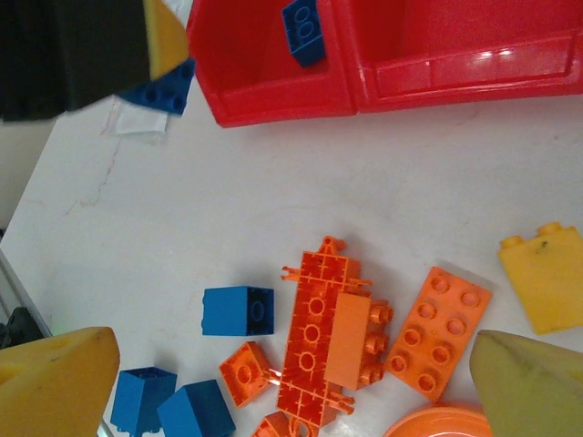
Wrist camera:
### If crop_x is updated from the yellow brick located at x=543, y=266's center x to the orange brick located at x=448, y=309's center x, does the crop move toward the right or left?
left

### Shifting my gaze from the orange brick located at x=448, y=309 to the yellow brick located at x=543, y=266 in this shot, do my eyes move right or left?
right

